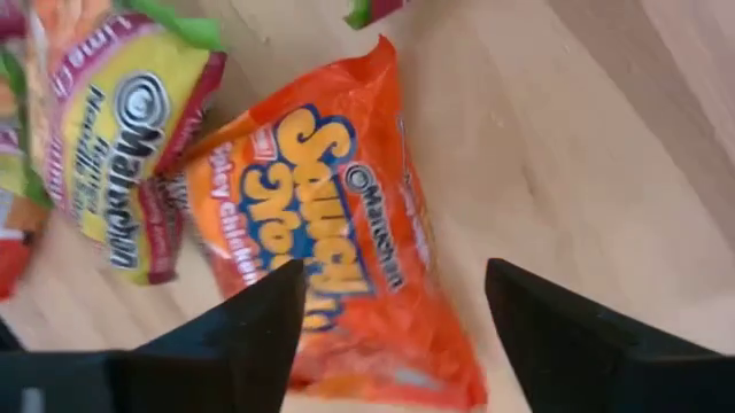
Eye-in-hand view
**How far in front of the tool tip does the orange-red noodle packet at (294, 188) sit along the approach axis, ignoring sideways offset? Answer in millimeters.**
roughly 31 mm

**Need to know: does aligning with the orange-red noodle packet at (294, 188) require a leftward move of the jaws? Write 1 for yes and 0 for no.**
1

